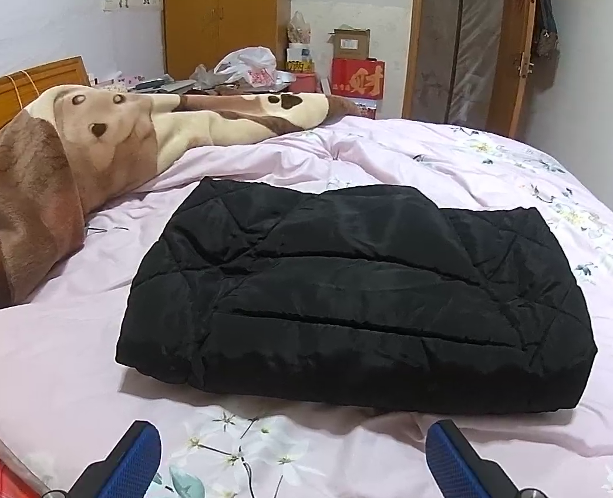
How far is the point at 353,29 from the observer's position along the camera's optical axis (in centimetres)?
245.6

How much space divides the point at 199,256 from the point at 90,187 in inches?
16.54

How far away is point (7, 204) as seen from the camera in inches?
17.32

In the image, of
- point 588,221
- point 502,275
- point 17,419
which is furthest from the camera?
point 588,221

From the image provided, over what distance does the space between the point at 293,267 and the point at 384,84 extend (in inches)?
109.40

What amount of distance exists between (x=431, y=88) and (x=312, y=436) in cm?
331.5

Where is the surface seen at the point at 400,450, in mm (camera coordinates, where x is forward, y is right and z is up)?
(280, 87, -177)

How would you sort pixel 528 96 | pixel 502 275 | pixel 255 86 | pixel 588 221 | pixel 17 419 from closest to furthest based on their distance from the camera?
1. pixel 17 419
2. pixel 502 275
3. pixel 588 221
4. pixel 255 86
5. pixel 528 96

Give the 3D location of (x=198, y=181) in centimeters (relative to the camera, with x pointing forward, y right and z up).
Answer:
(79.8, -24.5, 16.3)

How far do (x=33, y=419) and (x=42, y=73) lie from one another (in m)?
1.52

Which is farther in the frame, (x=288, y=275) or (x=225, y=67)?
(x=225, y=67)

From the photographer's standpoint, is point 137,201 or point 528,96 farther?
point 528,96

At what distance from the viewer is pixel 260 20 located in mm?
2107

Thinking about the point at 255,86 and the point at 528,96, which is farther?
the point at 528,96

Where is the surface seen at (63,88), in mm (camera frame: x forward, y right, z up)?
(635, -540, 405)

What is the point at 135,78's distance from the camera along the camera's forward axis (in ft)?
5.60

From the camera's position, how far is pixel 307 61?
2.55 m

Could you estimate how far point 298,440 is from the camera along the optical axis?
10.96 inches

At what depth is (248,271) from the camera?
1.228 ft

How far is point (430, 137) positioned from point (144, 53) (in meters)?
1.95

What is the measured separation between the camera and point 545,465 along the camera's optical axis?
25.5 centimetres

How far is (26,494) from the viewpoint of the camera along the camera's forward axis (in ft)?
0.71

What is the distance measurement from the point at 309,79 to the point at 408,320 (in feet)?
8.57
